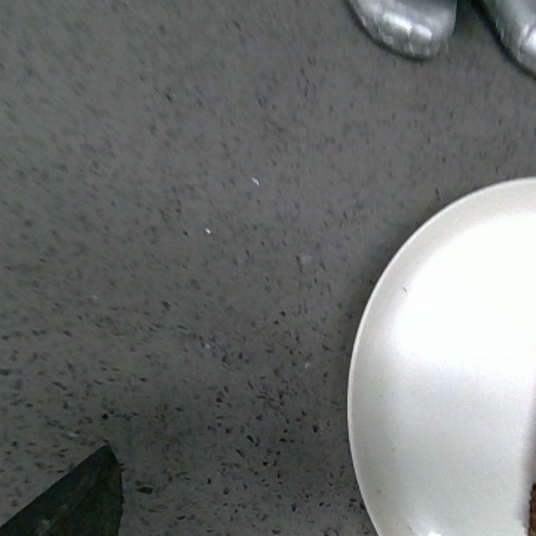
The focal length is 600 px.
Can you tell me the distance from the gripper's fingers to the white plate at x=449, y=376, in mm?
Answer:
137mm.
